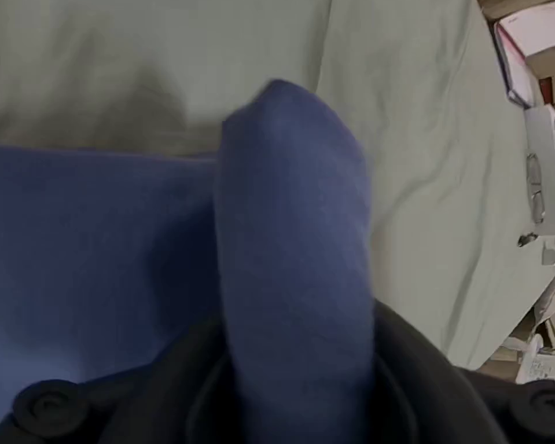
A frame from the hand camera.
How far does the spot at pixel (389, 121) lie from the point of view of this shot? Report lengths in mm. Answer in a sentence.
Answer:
The spot at pixel (389, 121) appears at a camera distance of 252 mm.
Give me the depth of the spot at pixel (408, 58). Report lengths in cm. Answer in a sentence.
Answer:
The z-distance from the camera to the spot at pixel (408, 58) is 27.4 cm.
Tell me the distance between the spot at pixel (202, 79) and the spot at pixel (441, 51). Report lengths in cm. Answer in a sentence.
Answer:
Between the spot at pixel (202, 79) and the spot at pixel (441, 51), the distance is 31.1 cm.
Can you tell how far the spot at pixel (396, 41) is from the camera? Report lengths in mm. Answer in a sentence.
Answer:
The spot at pixel (396, 41) lies at roughly 264 mm from the camera.
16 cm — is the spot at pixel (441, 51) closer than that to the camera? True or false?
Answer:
false
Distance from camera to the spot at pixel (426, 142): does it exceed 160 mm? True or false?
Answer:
true
